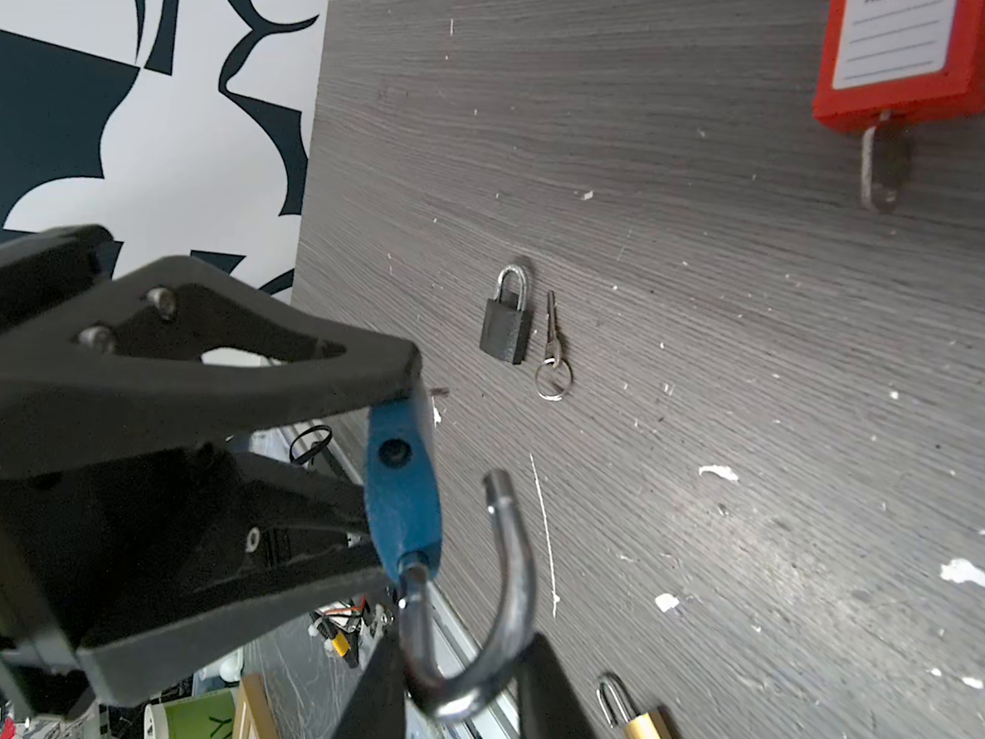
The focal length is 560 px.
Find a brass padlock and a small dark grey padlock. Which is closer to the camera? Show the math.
Brass padlock: at (646, 729), depth: about 23.8 cm
Small dark grey padlock: at (508, 318), depth: about 31.1 cm
Depths: 23.8 < 31.1
Answer: brass padlock
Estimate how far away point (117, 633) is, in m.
0.119
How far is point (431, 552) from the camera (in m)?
0.117
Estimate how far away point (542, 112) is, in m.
0.307
